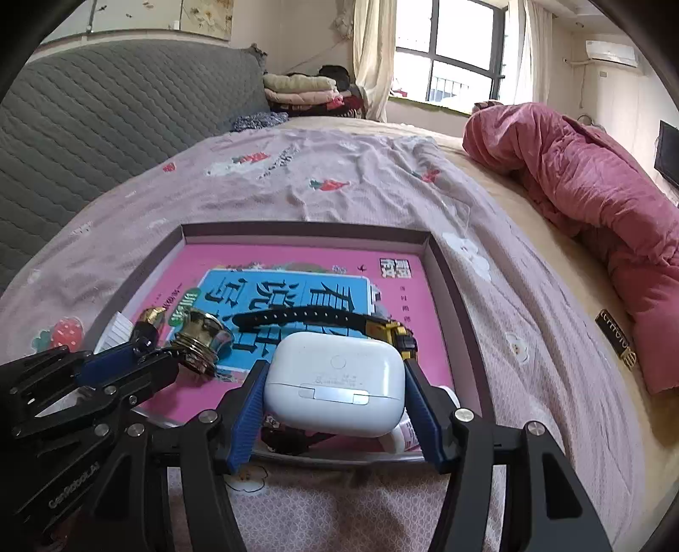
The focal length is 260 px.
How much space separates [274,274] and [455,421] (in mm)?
211

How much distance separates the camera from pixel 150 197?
405mm

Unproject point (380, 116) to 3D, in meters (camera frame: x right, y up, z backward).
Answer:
(0.396, 1.666, -1.956)

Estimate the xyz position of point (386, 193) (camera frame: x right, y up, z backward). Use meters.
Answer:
(0.087, 0.183, -0.426)

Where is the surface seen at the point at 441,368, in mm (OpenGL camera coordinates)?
(76, -51, -173)

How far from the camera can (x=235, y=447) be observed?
2.63 inches

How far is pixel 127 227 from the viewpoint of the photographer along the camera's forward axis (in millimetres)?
319

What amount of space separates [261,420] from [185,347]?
7.9 cm

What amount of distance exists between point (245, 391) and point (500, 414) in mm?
169

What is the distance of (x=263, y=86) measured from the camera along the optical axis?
49.58 inches

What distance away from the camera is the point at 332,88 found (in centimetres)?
135.8

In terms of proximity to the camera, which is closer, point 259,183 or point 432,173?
point 259,183

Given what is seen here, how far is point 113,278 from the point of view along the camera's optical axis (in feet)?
0.76

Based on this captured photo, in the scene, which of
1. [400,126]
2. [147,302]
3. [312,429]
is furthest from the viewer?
[400,126]

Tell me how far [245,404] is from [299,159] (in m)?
0.57

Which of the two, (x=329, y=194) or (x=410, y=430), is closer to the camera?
(x=410, y=430)

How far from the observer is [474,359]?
15.3 centimetres

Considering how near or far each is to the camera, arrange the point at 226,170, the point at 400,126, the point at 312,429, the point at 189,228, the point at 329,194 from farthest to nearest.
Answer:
the point at 400,126
the point at 226,170
the point at 329,194
the point at 189,228
the point at 312,429

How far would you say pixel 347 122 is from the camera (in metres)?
1.21

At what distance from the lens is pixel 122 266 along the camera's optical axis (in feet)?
0.81

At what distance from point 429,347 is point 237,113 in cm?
147.4

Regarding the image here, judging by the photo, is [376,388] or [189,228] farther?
[189,228]

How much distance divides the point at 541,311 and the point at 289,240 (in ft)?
0.96
